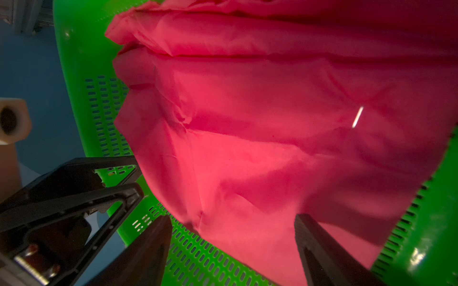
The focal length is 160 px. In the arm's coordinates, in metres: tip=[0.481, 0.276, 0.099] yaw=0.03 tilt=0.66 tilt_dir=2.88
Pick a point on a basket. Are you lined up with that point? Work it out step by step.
Basket: pixel (199, 264)
Going straight down, the gripper lands at: (253, 201)
Error right in the image: about -0.055 m
Error up in the image: about -0.092 m
Image right, in the arm's axes = (cos(yaw), sin(yaw)) = (cos(0.03), sin(0.03)) = (1.000, 0.030)
Image up, in the arm's axes = (-sin(yaw), cos(yaw)) = (-0.030, 1.000)
Move = error right * image right + error up * image up = -0.055 * (1.000, 0.030) + (-0.092) * (-0.030, 1.000) = (-0.052, -0.094) m
New position = tip + move = (0.481, 0.276) + (-0.052, -0.094) = (0.429, 0.182) m
Distance to move = sqrt((-0.052)^2 + (-0.094)^2) = 0.107 m
Lined up (within 0.02 m)? 0.107 >= 0.02, so no
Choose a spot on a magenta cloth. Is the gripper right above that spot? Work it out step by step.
Magenta cloth: pixel (252, 79)
Going straight down, the gripper lands at: (253, 201)
Error right in the image: about -0.001 m
Error up in the image: about 0.080 m
Image right, in the arm's axes = (cos(yaw), sin(yaw)) = (cos(0.03), sin(0.03)) = (1.000, 0.030)
Image up, in the arm's axes = (-sin(yaw), cos(yaw)) = (-0.030, 1.000)
Move = error right * image right + error up * image up = -0.001 * (1.000, 0.030) + 0.080 * (-0.030, 1.000) = (-0.003, 0.080) m
New position = tip + move = (0.481, 0.276) + (-0.003, 0.080) = (0.478, 0.356) m
Distance to move = sqrt((-0.003)^2 + 0.080^2) = 0.080 m
Lined up (within 0.02 m)? 0.080 >= 0.02, so no
